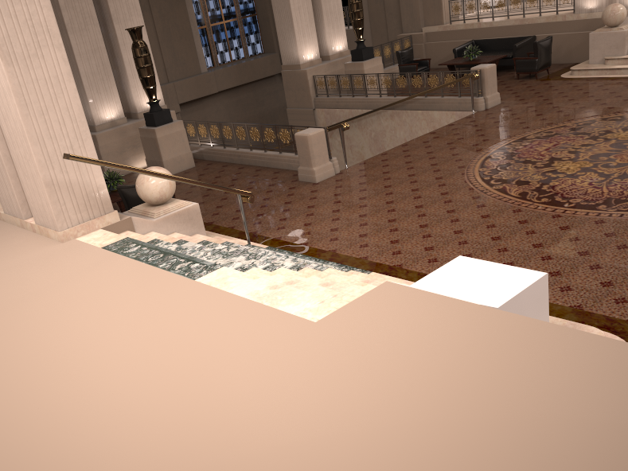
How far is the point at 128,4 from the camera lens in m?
14.9

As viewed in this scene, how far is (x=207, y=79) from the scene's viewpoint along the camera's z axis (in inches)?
937

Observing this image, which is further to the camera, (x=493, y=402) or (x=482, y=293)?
(x=482, y=293)

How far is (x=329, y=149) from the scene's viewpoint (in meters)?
12.1

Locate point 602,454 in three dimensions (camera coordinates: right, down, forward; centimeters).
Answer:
(134, 102, 321)

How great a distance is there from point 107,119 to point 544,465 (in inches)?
522

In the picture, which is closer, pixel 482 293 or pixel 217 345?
pixel 217 345

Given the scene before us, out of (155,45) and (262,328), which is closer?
(262,328)

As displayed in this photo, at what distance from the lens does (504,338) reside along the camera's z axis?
4333 mm

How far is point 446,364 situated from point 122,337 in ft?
8.20

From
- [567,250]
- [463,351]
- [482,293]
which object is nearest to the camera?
[463,351]

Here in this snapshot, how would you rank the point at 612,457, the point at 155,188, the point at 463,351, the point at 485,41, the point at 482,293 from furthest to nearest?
the point at 485,41, the point at 155,188, the point at 482,293, the point at 463,351, the point at 612,457

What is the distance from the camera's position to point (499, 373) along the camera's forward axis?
398 cm

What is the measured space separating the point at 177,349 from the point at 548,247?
4692 mm

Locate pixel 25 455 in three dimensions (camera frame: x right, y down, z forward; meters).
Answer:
(-1.69, 1.29, 3.96)

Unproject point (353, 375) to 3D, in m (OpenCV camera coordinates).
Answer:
(0.24, 0.85, 4.20)

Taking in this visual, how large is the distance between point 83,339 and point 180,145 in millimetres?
9332

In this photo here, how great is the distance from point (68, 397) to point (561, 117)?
11.0 meters

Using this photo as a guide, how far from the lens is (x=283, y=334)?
16.0 ft

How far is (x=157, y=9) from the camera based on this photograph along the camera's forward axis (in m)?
22.6

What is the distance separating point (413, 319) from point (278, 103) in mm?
22798

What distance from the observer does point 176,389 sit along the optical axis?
4395 mm

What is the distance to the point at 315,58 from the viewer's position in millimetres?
18466
